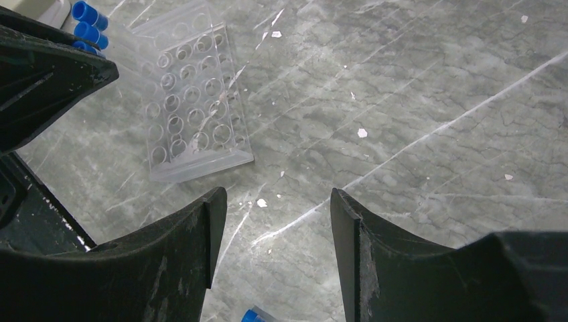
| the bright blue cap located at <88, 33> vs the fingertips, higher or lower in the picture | higher |
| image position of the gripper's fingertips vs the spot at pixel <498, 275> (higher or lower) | higher |
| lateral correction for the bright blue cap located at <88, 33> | left |
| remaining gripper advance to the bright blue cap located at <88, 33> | 10.4 cm |
